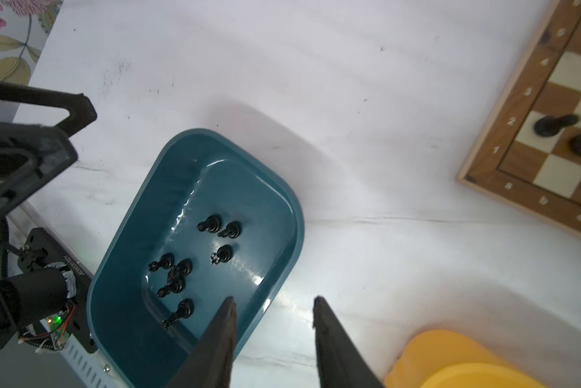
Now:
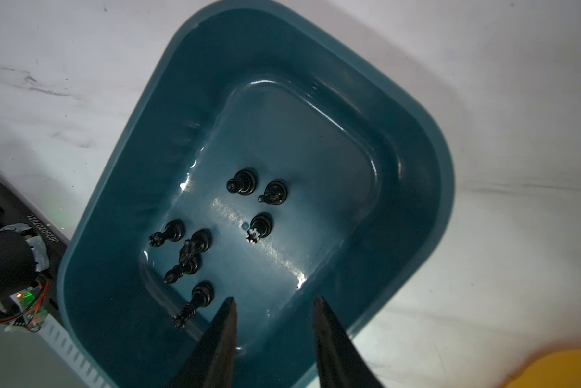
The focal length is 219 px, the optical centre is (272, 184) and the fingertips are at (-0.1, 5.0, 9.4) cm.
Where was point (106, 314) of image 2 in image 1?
[116, 322]
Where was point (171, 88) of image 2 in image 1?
[162, 172]
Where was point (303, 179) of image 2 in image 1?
[251, 220]
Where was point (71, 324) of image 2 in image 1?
[95, 331]
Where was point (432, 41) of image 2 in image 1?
[319, 133]
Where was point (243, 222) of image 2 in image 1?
[212, 252]
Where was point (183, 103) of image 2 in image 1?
[170, 178]
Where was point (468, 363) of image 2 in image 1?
[372, 349]
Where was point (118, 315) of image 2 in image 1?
[124, 323]
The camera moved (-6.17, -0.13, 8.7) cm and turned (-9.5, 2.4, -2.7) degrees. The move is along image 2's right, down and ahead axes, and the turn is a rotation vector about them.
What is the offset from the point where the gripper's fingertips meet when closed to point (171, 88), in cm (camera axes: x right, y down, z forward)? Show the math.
In image 1: (162, 172)
Lens distortion: small, but non-square pixels can throw off triangulation
Estimated depth ≈ 13.1 cm
Right of the camera ≈ -6.1 cm
Down from the camera ≈ -5.4 cm
Offset = (right, down, depth) - fingertips = (-6.1, -5.4, 13.1) - (-0.1, 5.0, 9.4) = (-6.0, -10.4, 3.7) cm
Would closing now pinch that exact spot? no
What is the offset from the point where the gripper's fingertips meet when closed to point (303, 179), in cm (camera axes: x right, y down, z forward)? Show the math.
In image 1: (251, 220)
Lens distortion: small
Without the rotation = (251, 220) rotated by (9.5, -2.4, 2.7) degrees = (241, 182)
Shift in x = 241 - 303 = -62 px
Pixels from centre = 241 - 272 = -31 px
Depth = (focal length × move right - pixels from centre × move ahead) / shift = (219 × (-6.17) - (-31) × 8.7) / (-62) = (-1351.23 - (-269.7)) / (-62) = -1081.53 / (-62) = 17.4 cm
Right of the camera = (x - centre x) × depth / focal length = (303 - 272) × 17.4 / 219 = 2.5 cm
Down from the camera = (y - centre y) × depth / focal length = (179 - 184) × 17.4 / 219 = -0.4 cm
Offset = (right, down, depth) - fingertips = (2.5, -0.4, 17.4) - (-0.1, 5.0, 9.4) = (2.6, -5.4, 8.0) cm
Would closing now pinch that exact spot? no
